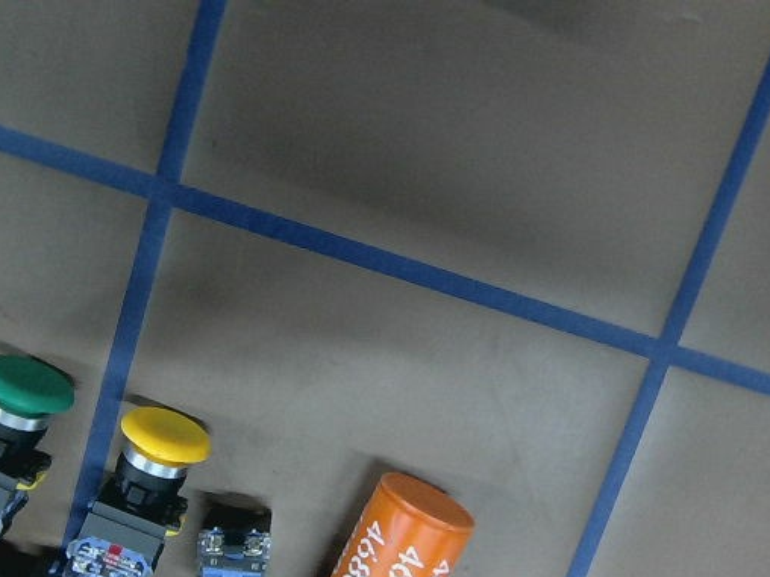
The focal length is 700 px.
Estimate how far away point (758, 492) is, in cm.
35.0
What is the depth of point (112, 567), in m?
0.294
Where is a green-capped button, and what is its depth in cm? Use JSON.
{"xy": [21, 385], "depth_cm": 27.8}
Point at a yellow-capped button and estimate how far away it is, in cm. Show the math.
Position in the image: (167, 438)
Edges: (124, 416), (207, 458)
Apparent span = √((207 − 124)² + (458 − 416)²) = 93 px
Real span ≈ 3.8 cm
Distance = focal length × real span / apparent span = 700 × 3.8 / 93 = 28.6 cm
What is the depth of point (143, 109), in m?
0.288
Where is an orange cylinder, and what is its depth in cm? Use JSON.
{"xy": [413, 530], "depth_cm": 28.9}
